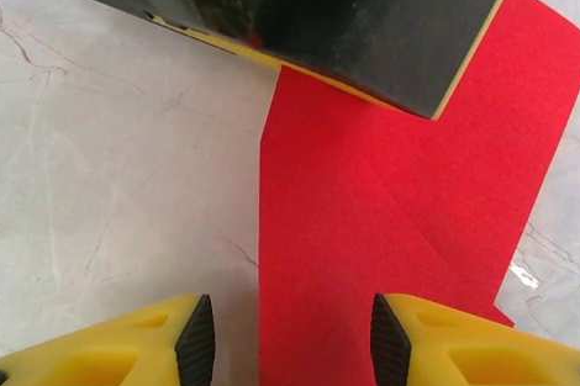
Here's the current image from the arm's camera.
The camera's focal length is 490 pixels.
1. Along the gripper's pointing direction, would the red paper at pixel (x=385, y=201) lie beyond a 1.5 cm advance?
Yes.
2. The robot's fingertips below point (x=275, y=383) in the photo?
No.
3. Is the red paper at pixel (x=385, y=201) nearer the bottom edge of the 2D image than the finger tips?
No.
